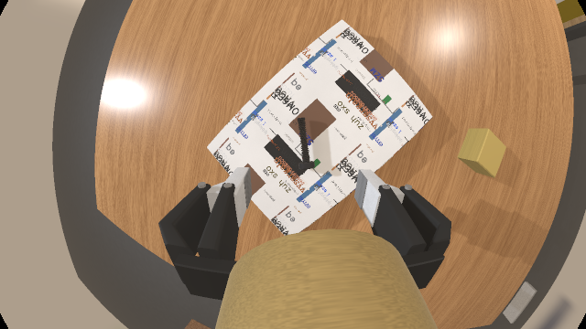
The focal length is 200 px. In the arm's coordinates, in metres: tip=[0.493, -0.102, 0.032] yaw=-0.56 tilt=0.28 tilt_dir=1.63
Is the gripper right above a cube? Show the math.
Cube: at (482, 151)
Spot straight below the gripper: (311, 168)
Error right in the image ≈ 0.188 m
Error up in the image ≈ 0.028 m
Image right, in the arm's axes = (cos(yaw), sin(yaw)) = (cos(-0.56), sin(-0.56)) = (0.847, -0.531)
Image up, in the arm's axes = (-sin(yaw), cos(yaw)) = (0.531, 0.847)
Move = error right × image right + error up × image up = 0.188 × (0.847, -0.531) + 0.028 × (0.531, 0.847) = (0.174, -0.076) m
Goal = tip + move = (0.493, -0.102) + (0.174, -0.076) = (0.667, -0.178) m
Distance to move = √(0.174² + (-0.076)²) = 0.190 m
Lined up (within 0.02 m)? 0.190 ≥ 0.02, so no
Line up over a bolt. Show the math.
Bolt: at (305, 150)
Spot straight below the gripper: (311, 168)
Error right in the image ≈ -0.004 m
Error up in the image ≈ 0.018 m
Image right, in the arm's axes = (cos(yaw), sin(yaw)) = (cos(-0.56), sin(-0.56)) = (0.847, -0.531)
Image up, in the arm's axes = (-sin(yaw), cos(yaw)) = (0.531, 0.847)
Move = error right × image right + error up × image up = -0.004 × (0.847, -0.531) + 0.018 × (0.531, 0.847) = (0.006, 0.017) m
Goal = tip + move = (0.493, -0.102) + (0.006, 0.017) = (0.499, -0.085) m
Distance to move = √(0.006² + 0.017²) = 0.018 m
Lined up before moving (within 0.02 m)? 0.018 < 0.02, so yes
